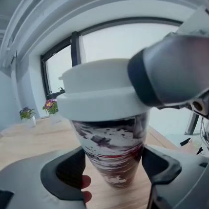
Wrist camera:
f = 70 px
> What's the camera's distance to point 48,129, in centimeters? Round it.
37cm
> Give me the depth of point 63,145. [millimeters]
232mm
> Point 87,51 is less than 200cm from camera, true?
yes
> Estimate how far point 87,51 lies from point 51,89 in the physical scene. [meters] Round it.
1.05m
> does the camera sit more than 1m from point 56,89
yes
